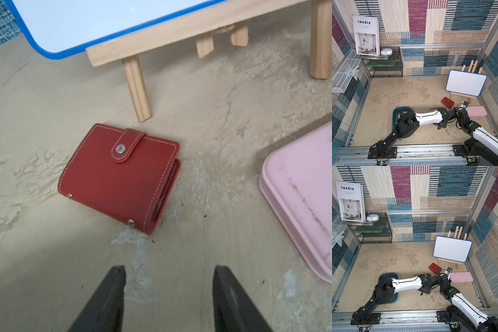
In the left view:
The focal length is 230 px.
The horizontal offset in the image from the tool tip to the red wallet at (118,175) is 1.9 inches left.
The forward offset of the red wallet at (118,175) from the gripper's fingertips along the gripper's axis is 4.6 inches.
